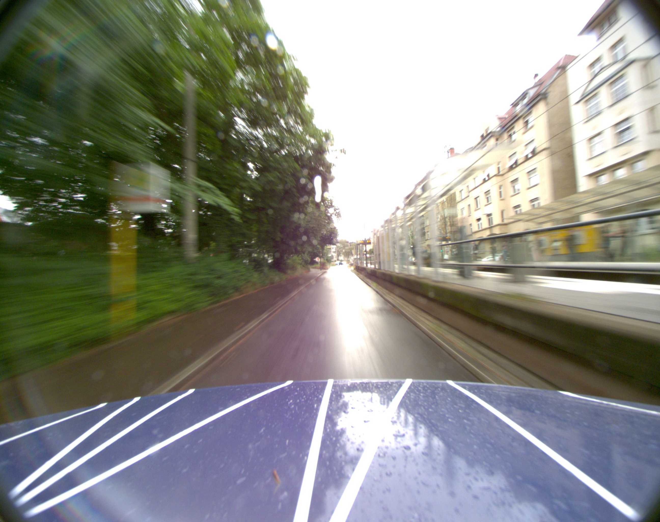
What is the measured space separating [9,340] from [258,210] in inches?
385

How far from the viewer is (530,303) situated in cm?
347

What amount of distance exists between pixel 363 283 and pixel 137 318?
12899 mm

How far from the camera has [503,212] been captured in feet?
103

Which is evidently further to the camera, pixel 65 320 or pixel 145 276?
pixel 145 276

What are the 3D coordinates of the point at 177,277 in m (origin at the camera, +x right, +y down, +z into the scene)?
(-4.45, 0.39, 6.69)

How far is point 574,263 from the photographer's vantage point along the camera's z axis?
12.0 m

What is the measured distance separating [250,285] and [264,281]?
230cm

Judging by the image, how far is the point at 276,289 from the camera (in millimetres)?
13271

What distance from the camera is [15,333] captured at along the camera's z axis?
126 inches

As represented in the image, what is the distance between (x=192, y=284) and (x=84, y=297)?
8.56 ft

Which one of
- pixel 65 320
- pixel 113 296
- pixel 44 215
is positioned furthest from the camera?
pixel 44 215

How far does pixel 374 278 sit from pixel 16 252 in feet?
45.1

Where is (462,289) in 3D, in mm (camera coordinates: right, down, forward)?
(3094, 609, 5481)

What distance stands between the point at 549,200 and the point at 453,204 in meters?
15.7

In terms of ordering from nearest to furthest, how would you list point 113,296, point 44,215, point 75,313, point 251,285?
point 75,313
point 113,296
point 44,215
point 251,285

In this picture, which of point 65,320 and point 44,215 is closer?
point 65,320

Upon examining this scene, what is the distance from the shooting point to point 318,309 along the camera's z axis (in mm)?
8287

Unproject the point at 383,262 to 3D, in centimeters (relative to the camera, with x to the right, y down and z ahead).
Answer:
(289, -7, 1279)

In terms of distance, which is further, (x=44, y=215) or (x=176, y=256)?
(x=176, y=256)

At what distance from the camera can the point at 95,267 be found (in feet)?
18.0

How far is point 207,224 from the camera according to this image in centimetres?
1182

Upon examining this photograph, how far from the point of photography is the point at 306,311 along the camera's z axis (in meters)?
7.83
